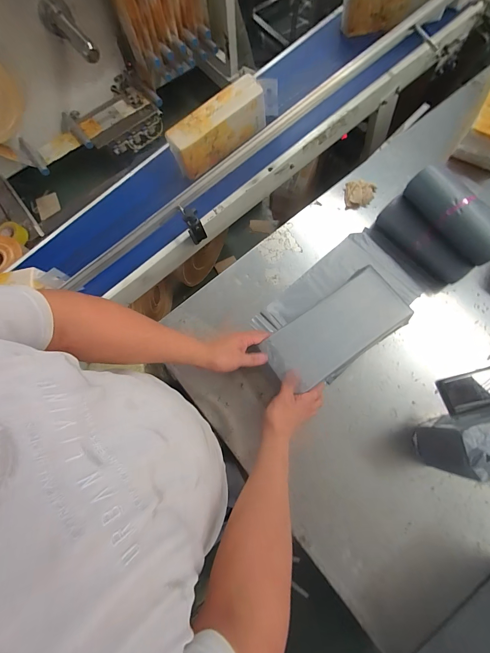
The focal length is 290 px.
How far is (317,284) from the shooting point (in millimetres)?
719

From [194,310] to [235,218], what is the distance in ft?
1.50

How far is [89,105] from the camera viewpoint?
175.5cm

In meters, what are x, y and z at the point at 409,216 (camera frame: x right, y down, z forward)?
(0.382, -0.257, 0.673)

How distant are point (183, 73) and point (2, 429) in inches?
88.46

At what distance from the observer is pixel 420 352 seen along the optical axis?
67.5 cm

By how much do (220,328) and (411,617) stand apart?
660 millimetres

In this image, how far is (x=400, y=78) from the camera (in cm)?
103.1

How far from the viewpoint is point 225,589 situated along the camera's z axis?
1.130ft

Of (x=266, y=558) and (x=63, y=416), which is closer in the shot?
(x=63, y=416)

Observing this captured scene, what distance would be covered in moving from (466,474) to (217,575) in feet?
1.43

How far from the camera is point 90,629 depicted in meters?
0.16

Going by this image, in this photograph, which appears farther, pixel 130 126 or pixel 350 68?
pixel 130 126

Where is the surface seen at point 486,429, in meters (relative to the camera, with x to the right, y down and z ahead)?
(0.407, 0.172, 0.495)

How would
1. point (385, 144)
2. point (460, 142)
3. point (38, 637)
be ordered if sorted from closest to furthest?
point (38, 637), point (460, 142), point (385, 144)

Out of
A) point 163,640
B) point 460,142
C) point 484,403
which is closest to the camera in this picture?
point 163,640

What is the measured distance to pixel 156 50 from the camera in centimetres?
157.3

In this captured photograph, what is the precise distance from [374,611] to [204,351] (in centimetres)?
58.3

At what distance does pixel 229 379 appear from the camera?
0.67m

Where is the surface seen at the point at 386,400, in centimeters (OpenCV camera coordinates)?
(30.6, 15.8, 63.7)

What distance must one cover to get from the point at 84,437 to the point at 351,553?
0.60 metres

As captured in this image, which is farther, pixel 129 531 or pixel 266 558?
pixel 266 558

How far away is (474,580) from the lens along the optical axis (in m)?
0.56
